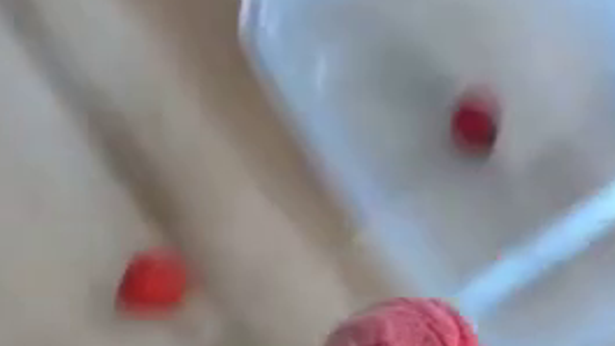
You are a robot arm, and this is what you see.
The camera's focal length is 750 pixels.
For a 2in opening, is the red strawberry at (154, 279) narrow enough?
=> yes
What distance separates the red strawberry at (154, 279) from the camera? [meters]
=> 0.284m
